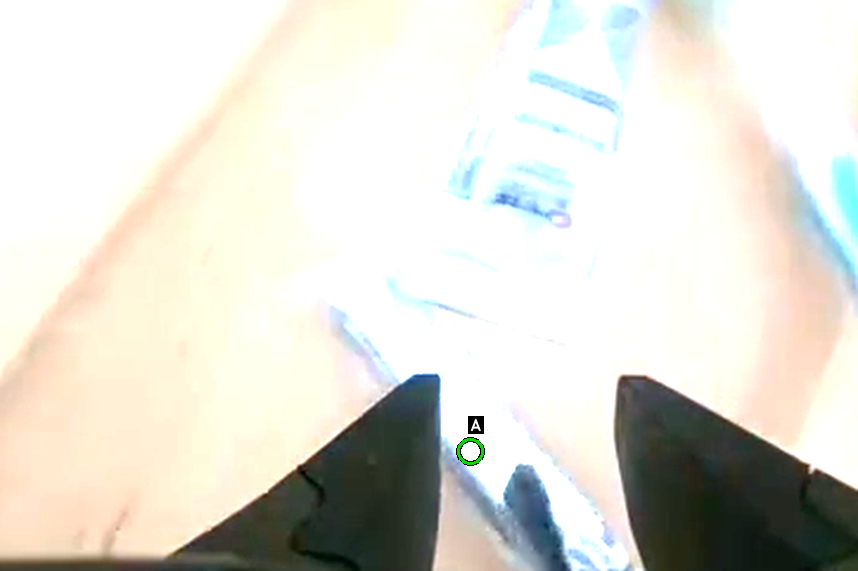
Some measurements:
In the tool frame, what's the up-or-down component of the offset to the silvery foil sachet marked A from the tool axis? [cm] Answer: Nudge it 2.1 cm down.
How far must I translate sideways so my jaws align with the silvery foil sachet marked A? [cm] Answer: 0.9 cm to the left or so.
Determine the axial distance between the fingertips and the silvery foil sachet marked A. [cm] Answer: 2.3 cm forward.
